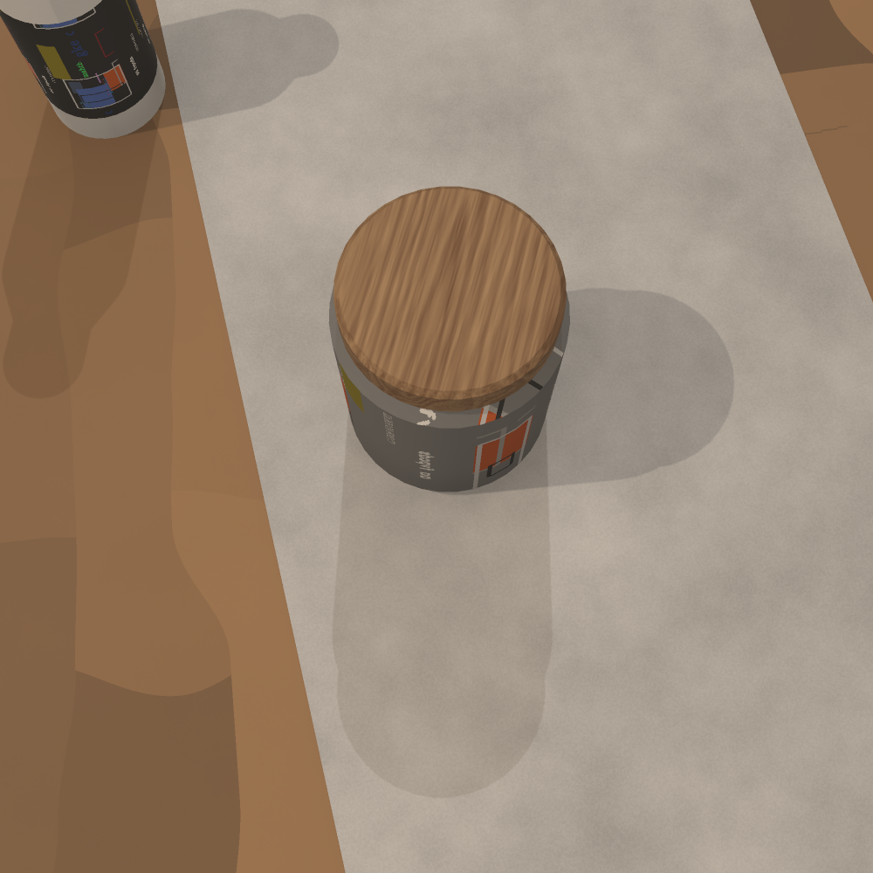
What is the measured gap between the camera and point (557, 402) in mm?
439

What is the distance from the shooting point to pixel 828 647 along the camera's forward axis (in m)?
0.410

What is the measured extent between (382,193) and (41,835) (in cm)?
27.8

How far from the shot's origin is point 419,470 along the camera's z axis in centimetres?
39.9

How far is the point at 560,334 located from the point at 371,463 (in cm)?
11.0

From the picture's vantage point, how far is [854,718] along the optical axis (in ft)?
1.321

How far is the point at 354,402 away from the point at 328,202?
0.127 m

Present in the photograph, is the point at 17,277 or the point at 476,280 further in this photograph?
the point at 17,277

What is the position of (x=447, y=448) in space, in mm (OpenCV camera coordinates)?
(4, 4, 367)

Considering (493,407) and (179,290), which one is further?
(179,290)

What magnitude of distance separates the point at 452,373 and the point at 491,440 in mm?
44

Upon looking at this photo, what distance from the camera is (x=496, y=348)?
0.333m

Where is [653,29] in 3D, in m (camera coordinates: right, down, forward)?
(0.095, -0.178, 0.490)

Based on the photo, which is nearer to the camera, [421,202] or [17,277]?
[421,202]

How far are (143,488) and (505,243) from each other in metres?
0.178

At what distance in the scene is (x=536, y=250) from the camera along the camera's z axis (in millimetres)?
343

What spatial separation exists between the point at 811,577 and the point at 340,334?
20.1 cm

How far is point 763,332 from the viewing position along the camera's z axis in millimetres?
447

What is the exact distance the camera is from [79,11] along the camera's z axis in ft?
1.321

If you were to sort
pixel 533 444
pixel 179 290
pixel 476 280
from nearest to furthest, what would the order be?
pixel 476 280
pixel 533 444
pixel 179 290

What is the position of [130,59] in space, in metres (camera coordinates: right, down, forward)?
(-0.121, -0.149, 0.442)

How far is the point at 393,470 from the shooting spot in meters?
0.414

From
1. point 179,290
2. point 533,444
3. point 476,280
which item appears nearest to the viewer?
point 476,280
